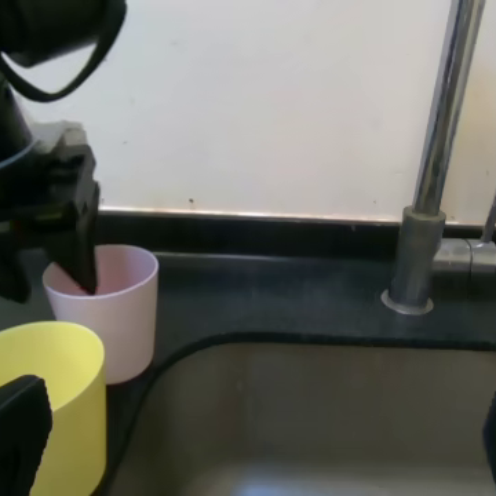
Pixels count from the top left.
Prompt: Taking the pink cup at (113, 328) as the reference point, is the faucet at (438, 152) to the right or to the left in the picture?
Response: Right.

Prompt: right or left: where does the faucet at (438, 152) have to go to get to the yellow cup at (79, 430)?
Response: Left.

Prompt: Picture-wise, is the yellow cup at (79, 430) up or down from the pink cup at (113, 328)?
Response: Down.

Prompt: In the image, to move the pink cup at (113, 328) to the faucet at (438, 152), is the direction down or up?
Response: Up.

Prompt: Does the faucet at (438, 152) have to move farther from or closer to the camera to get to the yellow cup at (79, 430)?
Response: Closer.

